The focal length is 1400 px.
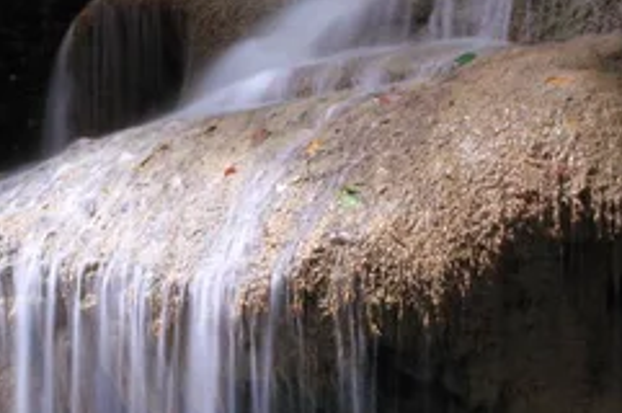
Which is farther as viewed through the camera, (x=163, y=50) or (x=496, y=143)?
(x=163, y=50)

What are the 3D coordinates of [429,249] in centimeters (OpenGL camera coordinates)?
(48, -17, -580)

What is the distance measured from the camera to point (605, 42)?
6.74 meters

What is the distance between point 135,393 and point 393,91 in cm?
193

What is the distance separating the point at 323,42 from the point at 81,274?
3138 millimetres

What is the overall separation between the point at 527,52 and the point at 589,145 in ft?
2.92

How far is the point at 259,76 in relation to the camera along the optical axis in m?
8.78

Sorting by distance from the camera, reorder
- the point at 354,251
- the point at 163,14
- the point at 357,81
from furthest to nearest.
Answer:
the point at 163,14 → the point at 357,81 → the point at 354,251

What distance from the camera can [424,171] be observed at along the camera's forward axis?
6.02 m

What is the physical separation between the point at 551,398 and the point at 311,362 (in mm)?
1034

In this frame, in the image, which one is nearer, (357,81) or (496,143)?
(496,143)

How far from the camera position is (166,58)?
1020cm

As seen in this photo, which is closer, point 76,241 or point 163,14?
point 76,241

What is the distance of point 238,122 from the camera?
7298mm

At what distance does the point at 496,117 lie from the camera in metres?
6.08

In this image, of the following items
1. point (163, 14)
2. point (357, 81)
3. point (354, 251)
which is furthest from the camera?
point (163, 14)

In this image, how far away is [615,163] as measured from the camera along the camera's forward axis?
5889 mm

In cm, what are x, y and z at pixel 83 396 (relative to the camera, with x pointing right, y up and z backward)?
(-106, -89, -646)

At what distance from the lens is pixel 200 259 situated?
630 cm

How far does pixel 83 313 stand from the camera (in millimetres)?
6464

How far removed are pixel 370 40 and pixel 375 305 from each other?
3.48 meters

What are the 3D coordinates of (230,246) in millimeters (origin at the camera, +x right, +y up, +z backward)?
(-359, -179, -6269)

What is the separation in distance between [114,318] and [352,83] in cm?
220
